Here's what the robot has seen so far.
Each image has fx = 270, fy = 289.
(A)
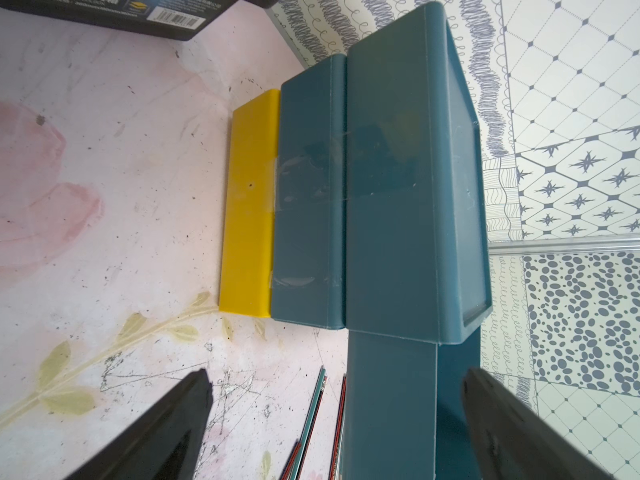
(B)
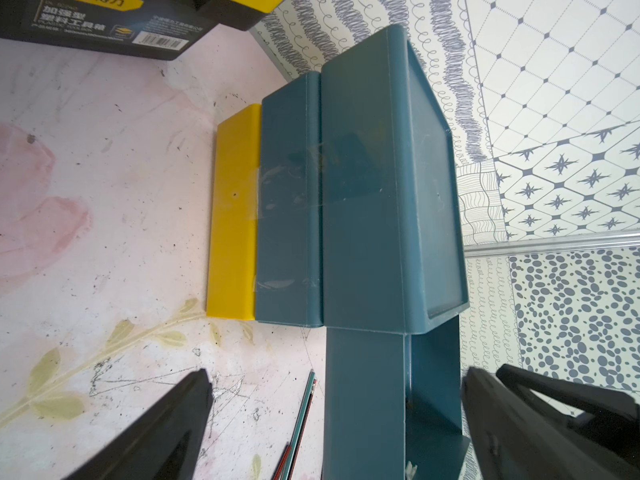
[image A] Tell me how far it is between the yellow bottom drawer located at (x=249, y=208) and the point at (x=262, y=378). roughly 187 millimetres
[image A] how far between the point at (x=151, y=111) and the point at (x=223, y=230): roughly 117 millimetres
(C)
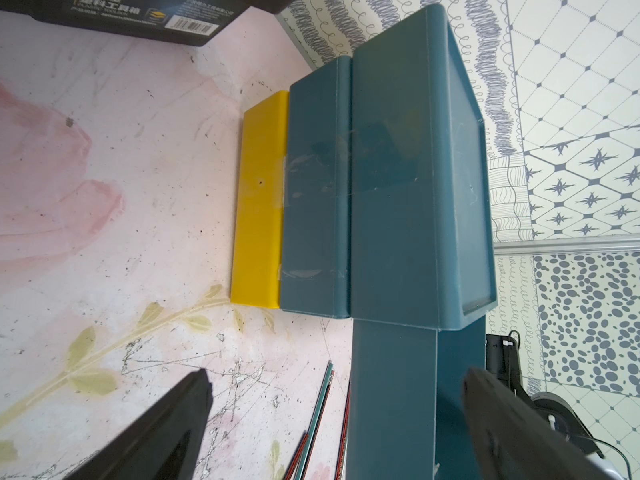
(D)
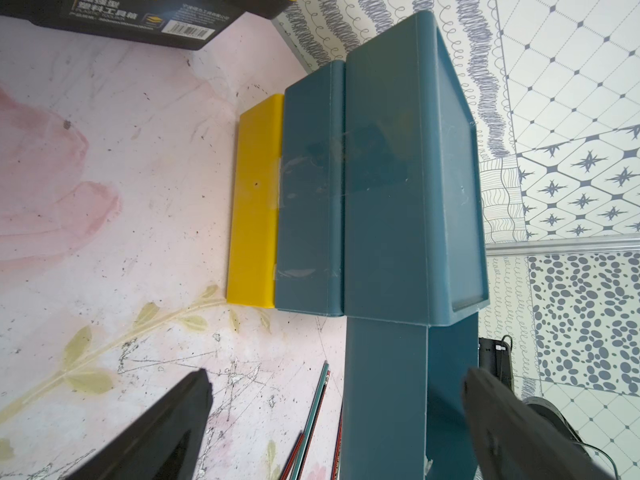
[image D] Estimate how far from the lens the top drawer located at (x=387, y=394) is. roughly 172 millimetres
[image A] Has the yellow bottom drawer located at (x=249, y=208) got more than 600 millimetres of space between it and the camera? no
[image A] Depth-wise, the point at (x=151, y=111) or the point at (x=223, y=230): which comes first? the point at (x=151, y=111)
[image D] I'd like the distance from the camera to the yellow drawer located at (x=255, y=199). roughly 275 millimetres
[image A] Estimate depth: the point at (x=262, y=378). roughly 319 millimetres
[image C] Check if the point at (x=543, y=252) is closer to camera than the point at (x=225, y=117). no
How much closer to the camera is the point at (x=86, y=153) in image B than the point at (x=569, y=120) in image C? 199 millimetres
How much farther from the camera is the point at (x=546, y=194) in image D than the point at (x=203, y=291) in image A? 320 millimetres
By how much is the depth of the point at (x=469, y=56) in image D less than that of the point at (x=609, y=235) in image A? 272 millimetres
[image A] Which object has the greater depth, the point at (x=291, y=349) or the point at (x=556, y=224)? the point at (x=556, y=224)
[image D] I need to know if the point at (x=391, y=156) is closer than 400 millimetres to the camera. yes
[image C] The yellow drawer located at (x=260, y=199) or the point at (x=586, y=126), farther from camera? the point at (x=586, y=126)
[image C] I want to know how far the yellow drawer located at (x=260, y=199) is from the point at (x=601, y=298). roughly 878 millimetres
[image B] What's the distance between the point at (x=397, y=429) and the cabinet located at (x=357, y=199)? roughly 138 millimetres
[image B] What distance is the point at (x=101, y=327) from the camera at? roughly 225 millimetres
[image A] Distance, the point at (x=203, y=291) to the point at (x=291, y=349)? roughly 145 millimetres
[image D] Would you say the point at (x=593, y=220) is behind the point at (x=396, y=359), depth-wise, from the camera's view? yes
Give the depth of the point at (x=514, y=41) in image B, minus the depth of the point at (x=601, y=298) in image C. -291 millimetres
